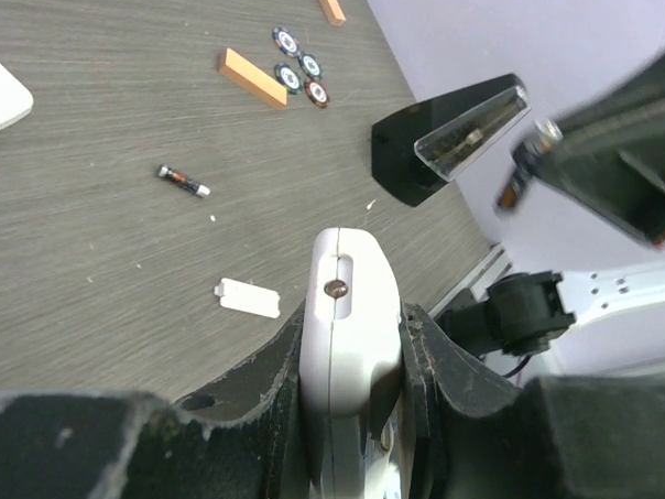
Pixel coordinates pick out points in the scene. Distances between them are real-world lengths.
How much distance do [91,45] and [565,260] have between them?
0.728 m

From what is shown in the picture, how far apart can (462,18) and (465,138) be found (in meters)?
0.313

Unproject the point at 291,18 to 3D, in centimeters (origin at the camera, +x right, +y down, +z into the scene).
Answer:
(-5.1, -29.5, 61.1)

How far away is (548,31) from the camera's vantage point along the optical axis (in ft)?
2.292

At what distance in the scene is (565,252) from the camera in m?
0.777

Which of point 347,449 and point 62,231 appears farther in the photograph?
point 62,231

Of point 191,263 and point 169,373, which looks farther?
point 191,263

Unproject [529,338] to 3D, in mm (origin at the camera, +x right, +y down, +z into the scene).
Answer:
(213, 97, 497)

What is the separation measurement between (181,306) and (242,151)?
0.564 ft

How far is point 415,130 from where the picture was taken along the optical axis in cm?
59.8

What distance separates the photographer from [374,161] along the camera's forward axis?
62.6 centimetres

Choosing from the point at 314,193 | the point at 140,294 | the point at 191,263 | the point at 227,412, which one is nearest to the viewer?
the point at 227,412

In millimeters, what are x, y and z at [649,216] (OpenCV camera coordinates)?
(148, -15, 209)

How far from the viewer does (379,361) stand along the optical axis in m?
0.092

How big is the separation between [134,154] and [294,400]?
34.1 cm

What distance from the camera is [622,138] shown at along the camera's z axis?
18.1 cm

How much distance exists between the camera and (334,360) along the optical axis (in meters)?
0.090

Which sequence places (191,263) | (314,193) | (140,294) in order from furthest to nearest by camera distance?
(314,193) > (191,263) > (140,294)

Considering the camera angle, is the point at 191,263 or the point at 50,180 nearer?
the point at 50,180

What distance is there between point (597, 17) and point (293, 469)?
2.611 ft

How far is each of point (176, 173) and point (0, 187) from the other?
0.116 m

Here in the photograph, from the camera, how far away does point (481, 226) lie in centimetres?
84.2

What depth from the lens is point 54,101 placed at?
0.345 m
